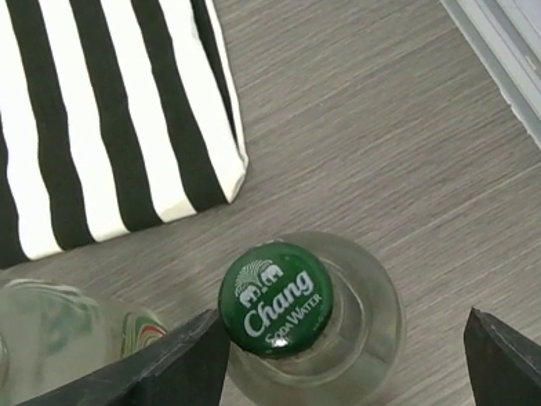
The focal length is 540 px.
Give me the width of the green cap, please. 2.5 centimetres
Which one is deeper in the image, the green cap or the striped cloth? the striped cloth
